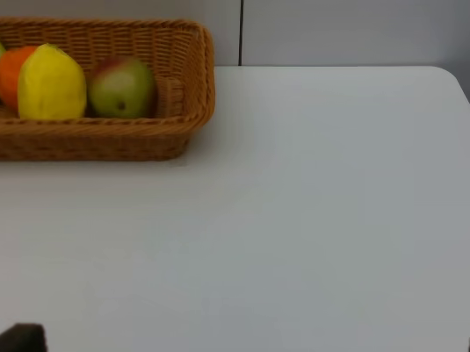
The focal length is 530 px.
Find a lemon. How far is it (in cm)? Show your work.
Pixel: (53, 87)
Edges: (52, 46), (52, 118)
Apparent span = 118 - 46 = 72 px
True span ≈ 7.4 cm
Distance = focal length · true span / apparent span = 530 · 7.4 / 72 = 54.5 cm
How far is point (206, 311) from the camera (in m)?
0.432
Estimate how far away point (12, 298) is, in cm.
43.4
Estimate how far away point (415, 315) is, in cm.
43.7
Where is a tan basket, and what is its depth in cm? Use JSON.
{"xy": [176, 47], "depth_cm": 63.5}
